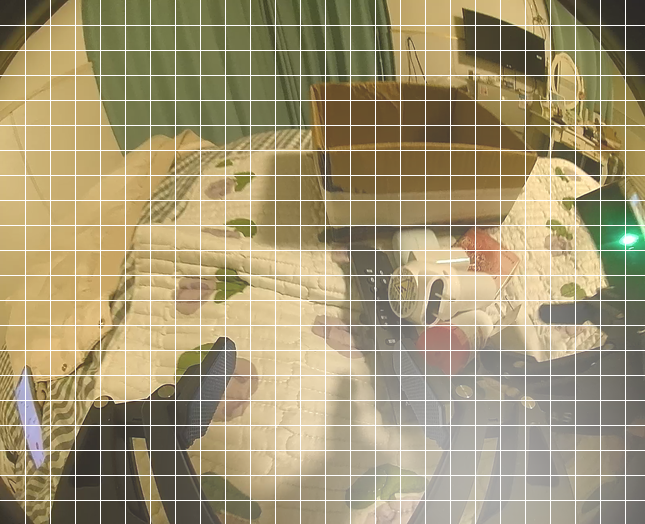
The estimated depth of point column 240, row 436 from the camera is 12 cm.
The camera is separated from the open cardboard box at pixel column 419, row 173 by 17 cm.
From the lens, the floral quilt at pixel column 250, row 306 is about 19 cm away.
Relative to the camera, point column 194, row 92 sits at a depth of 86 cm.
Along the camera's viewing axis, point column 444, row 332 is 13 cm out.
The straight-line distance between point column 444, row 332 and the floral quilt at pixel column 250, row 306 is 14 cm.
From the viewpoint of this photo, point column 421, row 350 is 14 cm away.
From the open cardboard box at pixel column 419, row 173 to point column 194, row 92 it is 125 cm.
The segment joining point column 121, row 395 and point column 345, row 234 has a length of 25 cm.
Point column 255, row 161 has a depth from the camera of 34 cm.
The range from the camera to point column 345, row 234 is 23 cm.
